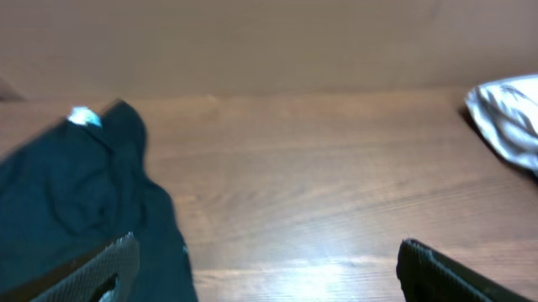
Are my fingertips within 20 cm of the black garment at (81, 197)? (yes/no)
no

